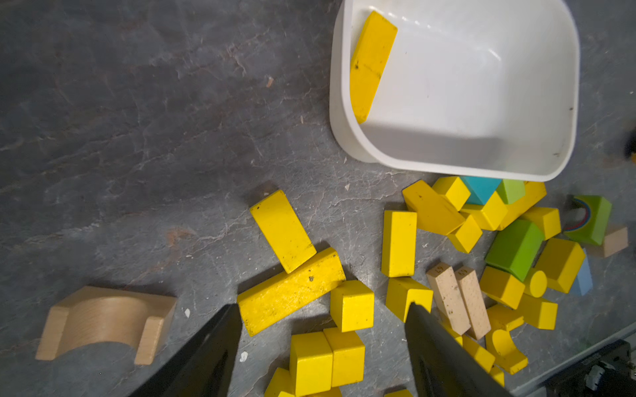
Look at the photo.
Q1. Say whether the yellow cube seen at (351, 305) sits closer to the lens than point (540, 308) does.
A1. yes

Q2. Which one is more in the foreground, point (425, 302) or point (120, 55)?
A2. point (120, 55)

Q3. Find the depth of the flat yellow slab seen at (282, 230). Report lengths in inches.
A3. around 7.3 inches

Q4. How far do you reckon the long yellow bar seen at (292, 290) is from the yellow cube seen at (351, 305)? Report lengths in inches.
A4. around 2.1 inches

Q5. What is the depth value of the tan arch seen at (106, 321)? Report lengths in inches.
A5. around 5.9 inches

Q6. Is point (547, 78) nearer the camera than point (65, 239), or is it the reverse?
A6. point (65, 239)

